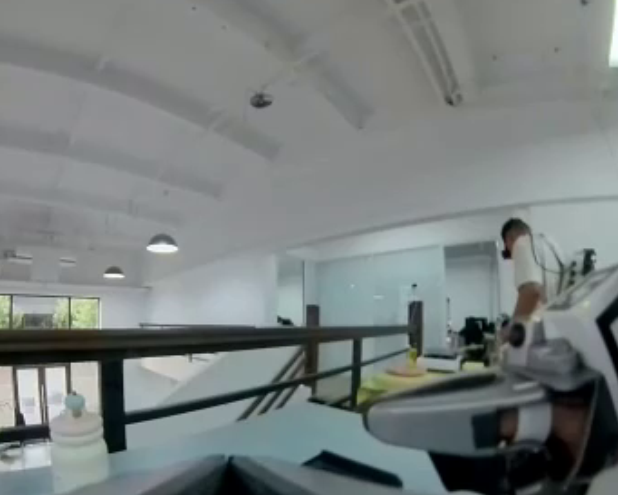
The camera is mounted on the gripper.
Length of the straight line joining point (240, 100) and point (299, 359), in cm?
347 centimeters
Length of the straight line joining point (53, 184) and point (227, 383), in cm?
446 centimeters
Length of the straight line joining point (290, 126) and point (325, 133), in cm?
53 centimeters
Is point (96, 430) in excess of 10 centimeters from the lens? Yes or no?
yes
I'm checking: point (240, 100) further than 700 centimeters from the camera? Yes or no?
no
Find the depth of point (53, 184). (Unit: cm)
342 centimeters
